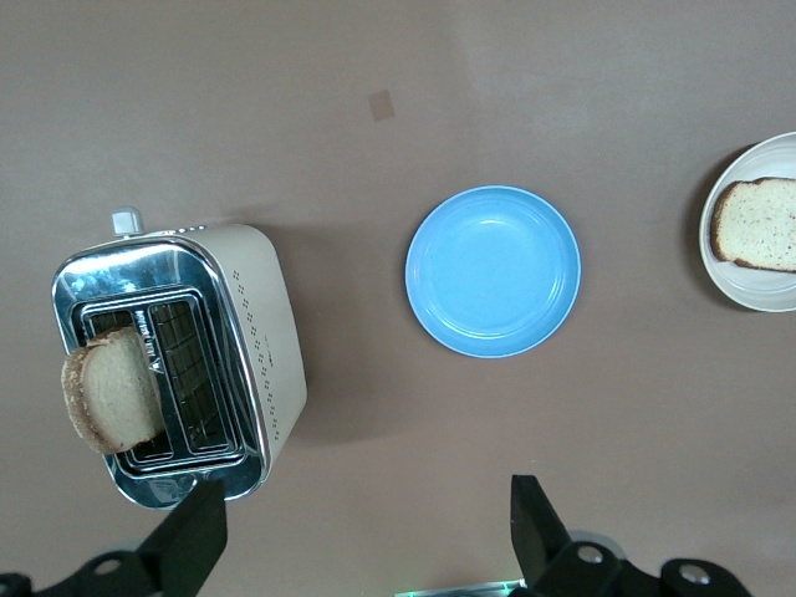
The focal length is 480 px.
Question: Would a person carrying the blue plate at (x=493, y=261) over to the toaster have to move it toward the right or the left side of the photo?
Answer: Left

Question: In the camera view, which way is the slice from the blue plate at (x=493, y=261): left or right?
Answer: Left

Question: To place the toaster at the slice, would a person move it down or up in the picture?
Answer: Down

